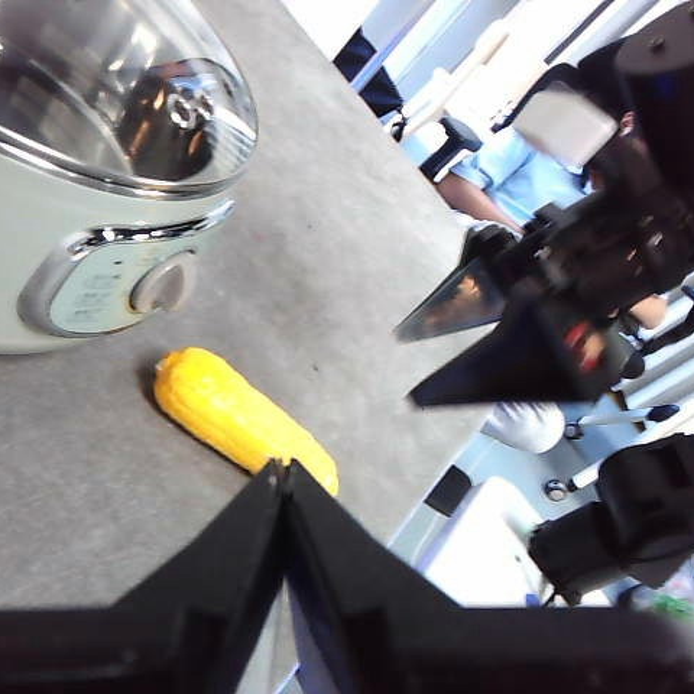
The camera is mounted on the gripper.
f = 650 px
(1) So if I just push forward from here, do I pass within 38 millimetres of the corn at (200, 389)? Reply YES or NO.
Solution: NO
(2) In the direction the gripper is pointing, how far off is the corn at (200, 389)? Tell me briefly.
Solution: The corn at (200, 389): 235 millimetres.
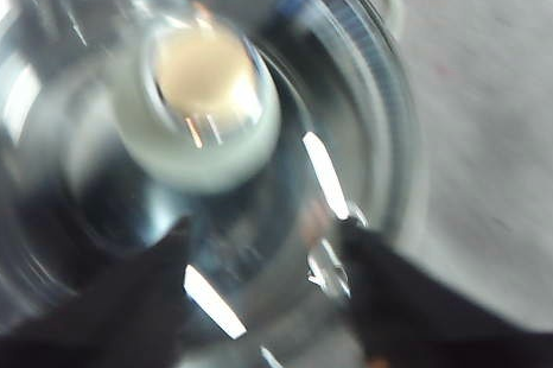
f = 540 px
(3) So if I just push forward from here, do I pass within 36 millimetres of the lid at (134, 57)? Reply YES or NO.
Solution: NO
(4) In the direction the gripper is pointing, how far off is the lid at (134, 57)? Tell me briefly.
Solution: The lid at (134, 57): 109 millimetres.
